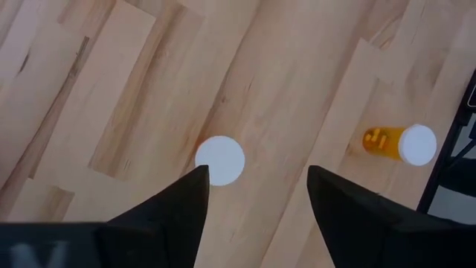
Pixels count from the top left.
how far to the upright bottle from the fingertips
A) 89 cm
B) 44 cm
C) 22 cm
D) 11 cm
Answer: D
